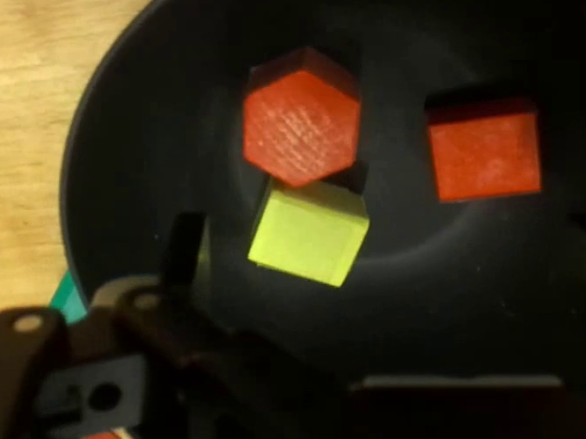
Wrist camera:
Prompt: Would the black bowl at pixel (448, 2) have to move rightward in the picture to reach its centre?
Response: No

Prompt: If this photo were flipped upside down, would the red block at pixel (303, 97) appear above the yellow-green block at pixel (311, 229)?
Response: No

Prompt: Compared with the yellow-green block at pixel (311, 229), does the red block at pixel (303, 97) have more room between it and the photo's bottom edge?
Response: Yes

